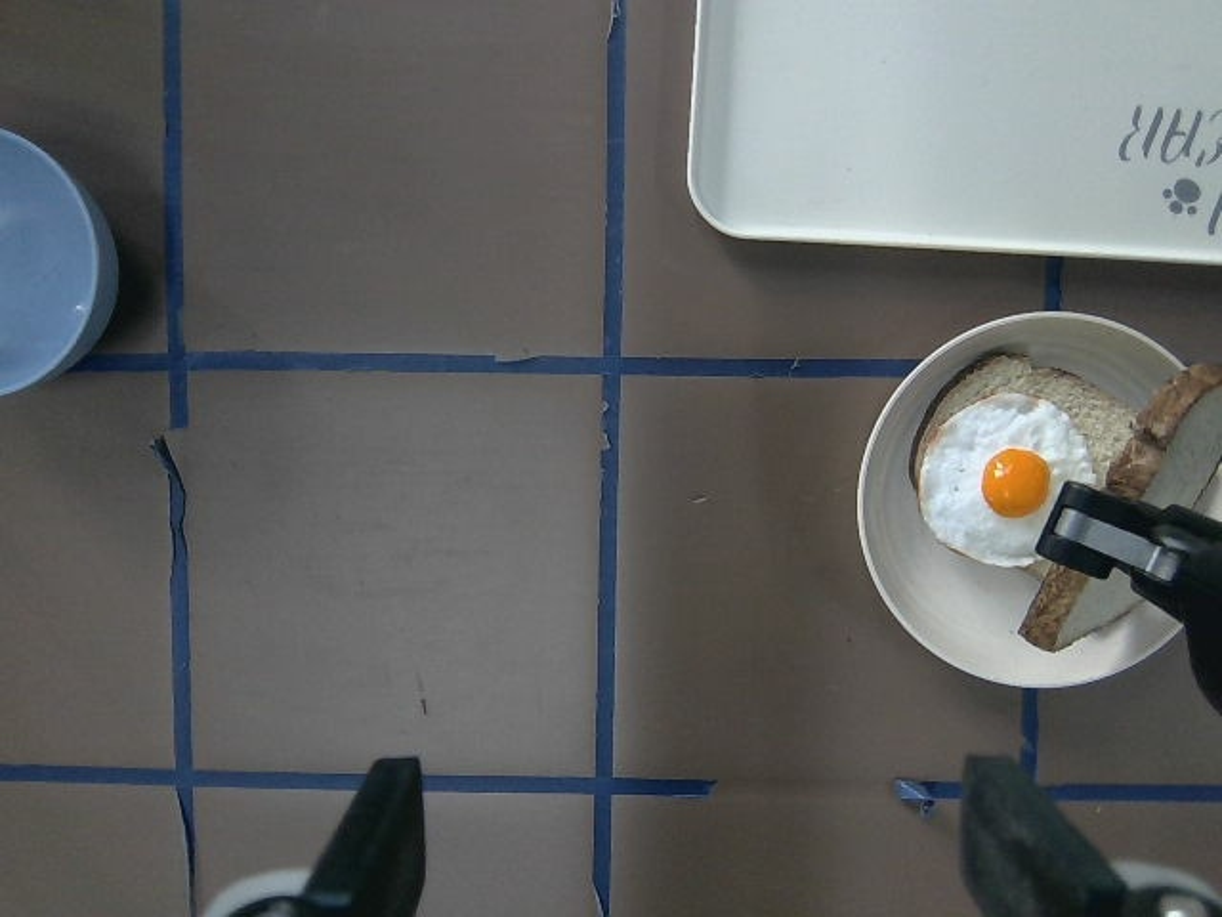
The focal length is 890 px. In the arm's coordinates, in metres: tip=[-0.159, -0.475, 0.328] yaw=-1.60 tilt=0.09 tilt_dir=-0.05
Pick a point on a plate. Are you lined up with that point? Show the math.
Plate: pixel (961, 606)
Spot straight below the gripper: (642, 549)
Offset right in the image ≈ 0.175 m
Offset up in the image ≈ -0.034 m
Image right, in the arm's axes = (cos(yaw), sin(yaw)) = (cos(-1.60), sin(-1.60)) = (-0.029, -1.000)
Image up, in the arm's axes = (-sin(yaw), cos(yaw)) = (1.000, -0.029)
Move = offset right × image right + offset up × image up = 0.175 × (-0.029, -1.000) + (-0.034) × (1.000, -0.029) = (-0.039, -0.174) m
New position = tip + move = (-0.159, -0.475) + (-0.039, -0.174) = (-0.198, -0.649) m
Length of the move = √((-0.039)² + (-0.174)²) = 0.178 m
Lined up (within 0.02 m)? 0.178 ≥ 0.02, so no
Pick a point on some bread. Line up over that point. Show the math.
Bread: pixel (1165, 467)
Spot straight below the gripper: (642, 549)
Offset right in the image ≈ 0.216 m
Offset up in the image ≈ 0.045 m
Image right, in the arm's axes = (cos(yaw), sin(yaw)) = (cos(-1.60), sin(-1.60)) = (-0.029, -1.000)
Image up, in the arm's axes = (-sin(yaw), cos(yaw)) = (1.000, -0.029)
Move = offset right × image right + offset up × image up = 0.216 × (-0.029, -1.000) + 0.045 × (1.000, -0.029) = (0.039, -0.217) m
New position = tip + move = (-0.159, -0.475) + (0.039, -0.217) = (-0.120, -0.692) m
Length of the move = √(0.039² + (-0.217)²) = 0.220 m
Lined up to begin with (within 0.02 m)? 0.220 ≥ 0.02, so no
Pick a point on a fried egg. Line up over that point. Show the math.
Fried egg: pixel (999, 459)
Spot straight below the gripper: (642, 549)
Offset right in the image ≈ 0.185 m
Offset up in the image ≈ 0.047 m
Image right, in the arm's axes = (cos(yaw), sin(yaw)) = (cos(-1.60), sin(-1.60)) = (-0.029, -1.000)
Image up, in the arm's axes = (-sin(yaw), cos(yaw)) = (1.000, -0.029)
Move = offset right × image right + offset up × image up = 0.185 × (-0.029, -1.000) + 0.047 × (1.000, -0.029) = (0.042, -0.186) m
New position = tip + move = (-0.159, -0.475) + (0.042, -0.186) = (-0.117, -0.661) m
Length of the move = √(0.042² + (-0.186)²) = 0.191 m
Lined up to begin with (within 0.02 m)? 0.191 ≥ 0.02, so no
